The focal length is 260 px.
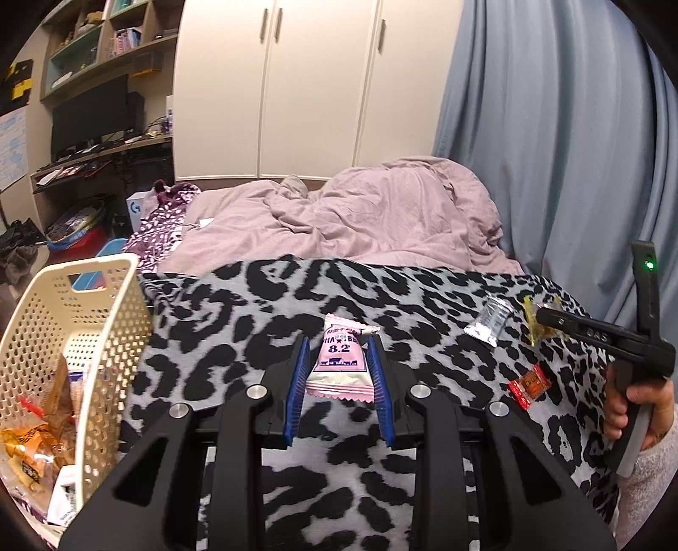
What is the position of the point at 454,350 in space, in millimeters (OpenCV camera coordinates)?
(119, 73, 238)

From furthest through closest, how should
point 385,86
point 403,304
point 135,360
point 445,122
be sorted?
point 445,122 > point 385,86 > point 403,304 > point 135,360

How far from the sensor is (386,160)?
116.7 centimetres

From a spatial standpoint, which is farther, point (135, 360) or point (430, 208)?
point (430, 208)

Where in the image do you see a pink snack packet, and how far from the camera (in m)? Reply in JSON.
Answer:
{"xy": [340, 363], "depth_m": 0.110}

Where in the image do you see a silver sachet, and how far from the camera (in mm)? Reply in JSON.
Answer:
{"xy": [490, 318], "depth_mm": 271}

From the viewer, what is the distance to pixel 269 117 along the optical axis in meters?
0.973

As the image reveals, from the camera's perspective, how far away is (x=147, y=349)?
7.33 inches

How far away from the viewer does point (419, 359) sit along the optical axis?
0.746ft

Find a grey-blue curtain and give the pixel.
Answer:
[551,148]

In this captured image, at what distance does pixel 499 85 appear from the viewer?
0.666 m

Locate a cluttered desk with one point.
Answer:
(93,140)

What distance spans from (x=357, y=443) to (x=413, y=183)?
32.45 inches

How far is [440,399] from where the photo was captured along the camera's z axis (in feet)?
0.238

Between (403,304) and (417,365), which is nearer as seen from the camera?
(417,365)

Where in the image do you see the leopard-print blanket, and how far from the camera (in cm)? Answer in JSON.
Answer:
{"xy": [237, 322], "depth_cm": 23.0}

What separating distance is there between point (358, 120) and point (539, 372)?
116.4 centimetres

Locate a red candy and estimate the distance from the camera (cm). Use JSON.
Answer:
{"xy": [530, 384], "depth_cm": 19.8}

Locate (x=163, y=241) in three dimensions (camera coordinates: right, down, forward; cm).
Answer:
(-61.8, -12.9, 77.8)

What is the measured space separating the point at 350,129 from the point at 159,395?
1.201m

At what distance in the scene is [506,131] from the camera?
2.259 feet

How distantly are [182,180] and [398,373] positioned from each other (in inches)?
54.15

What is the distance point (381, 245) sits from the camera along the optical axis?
2.324 ft
